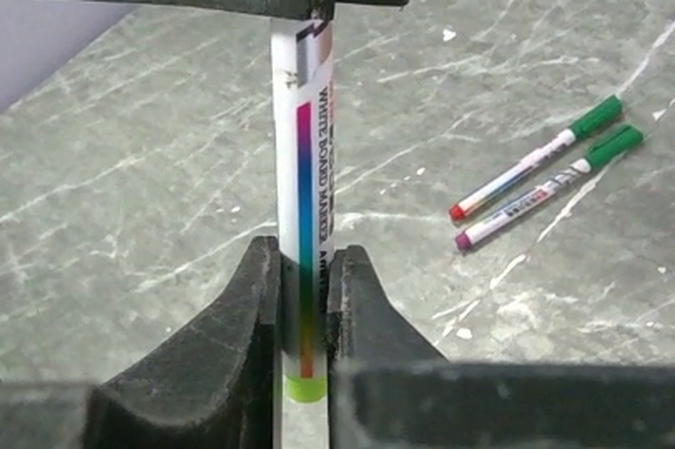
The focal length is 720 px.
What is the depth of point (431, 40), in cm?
59.4
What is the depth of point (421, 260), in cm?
47.7
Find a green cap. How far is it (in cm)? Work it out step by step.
Pixel: (625, 138)
Edges: (588, 160), (639, 130)
Apparent span = sqrt((639 - 588)^2 + (160 - 130)^2) = 59 px
Physical span: about 3.9 cm
Depth = focal length * physical span / apparent span = 720 * 3.9 / 59 = 47.6 cm
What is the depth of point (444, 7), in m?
0.61
